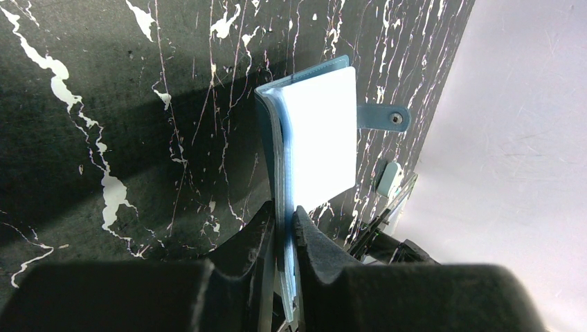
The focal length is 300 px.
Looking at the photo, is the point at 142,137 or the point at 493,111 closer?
the point at 142,137

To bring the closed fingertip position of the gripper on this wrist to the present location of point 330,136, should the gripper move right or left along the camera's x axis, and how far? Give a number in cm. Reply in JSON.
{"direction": "right", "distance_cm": 2.9}

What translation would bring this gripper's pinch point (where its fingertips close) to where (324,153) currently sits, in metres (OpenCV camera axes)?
(0.025, -0.027, 0.036)

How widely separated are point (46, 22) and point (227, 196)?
0.446ft

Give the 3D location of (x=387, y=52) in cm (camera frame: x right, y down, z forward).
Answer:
(11.2, -13.1, 33.4)

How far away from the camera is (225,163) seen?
194 mm

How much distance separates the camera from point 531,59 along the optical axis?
23.27 inches

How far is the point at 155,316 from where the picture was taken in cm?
3.0

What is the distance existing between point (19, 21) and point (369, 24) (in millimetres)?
256

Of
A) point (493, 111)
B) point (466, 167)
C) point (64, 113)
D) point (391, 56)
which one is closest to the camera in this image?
point (64, 113)

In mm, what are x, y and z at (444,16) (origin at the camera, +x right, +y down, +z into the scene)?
(243, -236, 459)

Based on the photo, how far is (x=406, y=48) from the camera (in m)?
0.379

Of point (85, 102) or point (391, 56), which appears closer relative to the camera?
point (85, 102)

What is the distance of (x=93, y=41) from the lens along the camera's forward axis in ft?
0.357

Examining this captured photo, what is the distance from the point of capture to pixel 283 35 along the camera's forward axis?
0.189m

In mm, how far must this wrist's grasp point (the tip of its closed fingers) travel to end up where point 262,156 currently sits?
81

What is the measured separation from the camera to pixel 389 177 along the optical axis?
537 millimetres

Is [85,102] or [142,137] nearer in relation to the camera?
[85,102]

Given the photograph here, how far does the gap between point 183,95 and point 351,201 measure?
353 mm

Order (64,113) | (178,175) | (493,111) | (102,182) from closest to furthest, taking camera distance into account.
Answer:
(64,113) → (102,182) → (178,175) → (493,111)

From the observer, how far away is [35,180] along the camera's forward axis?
11.2 centimetres

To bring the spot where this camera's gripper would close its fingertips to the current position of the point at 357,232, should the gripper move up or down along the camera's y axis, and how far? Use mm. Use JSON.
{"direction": "down", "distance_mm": 104}

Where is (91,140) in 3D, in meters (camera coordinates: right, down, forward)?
(-0.081, -0.012, 0.122)

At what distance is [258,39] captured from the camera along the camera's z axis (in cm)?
17.3

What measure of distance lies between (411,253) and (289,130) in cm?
58.7

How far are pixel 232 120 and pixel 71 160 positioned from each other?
8.7 centimetres

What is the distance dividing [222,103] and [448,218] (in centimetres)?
85.4
